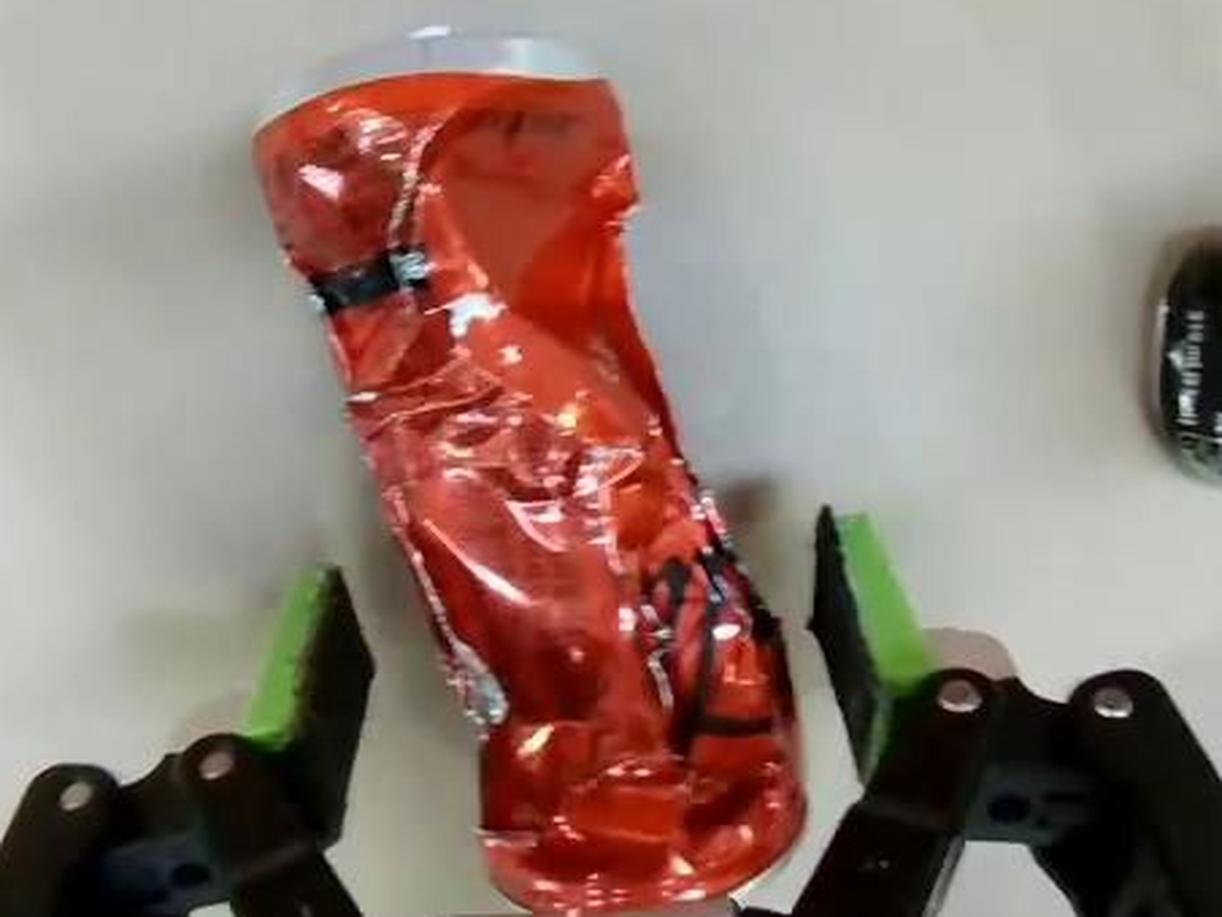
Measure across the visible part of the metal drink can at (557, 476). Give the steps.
True span ≈ 4.0 cm
Edges: (392, 528), (676, 439)
Apparent span = √((676 - 392)² + (528 - 439)²) = 298 px
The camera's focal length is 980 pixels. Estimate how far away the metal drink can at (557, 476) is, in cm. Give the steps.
Depth = focal length · true span / apparent span = 980 · 4.0 / 298 = 13.2 cm
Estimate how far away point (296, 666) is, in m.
0.118
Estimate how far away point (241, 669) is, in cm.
15.9
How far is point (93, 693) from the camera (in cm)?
15.7
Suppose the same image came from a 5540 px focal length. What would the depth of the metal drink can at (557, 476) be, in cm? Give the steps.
Depth = focal length · true span / apparent span = 5540 · 4.0 / 298 = 74.4 cm
